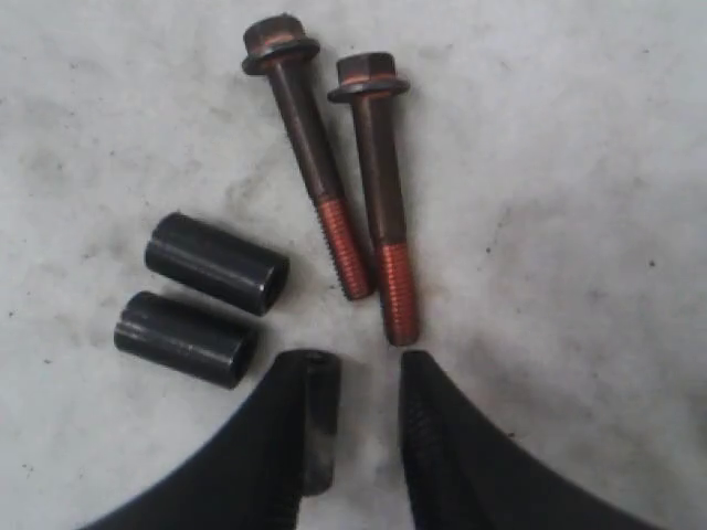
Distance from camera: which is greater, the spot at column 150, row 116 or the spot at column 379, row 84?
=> the spot at column 150, row 116
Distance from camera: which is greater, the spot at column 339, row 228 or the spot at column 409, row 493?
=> the spot at column 339, row 228
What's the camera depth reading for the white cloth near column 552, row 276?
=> around 13.7cm
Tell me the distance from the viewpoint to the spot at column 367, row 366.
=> around 14.8cm
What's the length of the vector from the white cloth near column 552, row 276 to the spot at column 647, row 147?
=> around 3.8cm
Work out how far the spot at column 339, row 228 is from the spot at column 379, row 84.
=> around 3.7cm
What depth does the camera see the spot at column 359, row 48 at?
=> around 14.2cm
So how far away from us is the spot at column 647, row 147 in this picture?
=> around 13.1cm
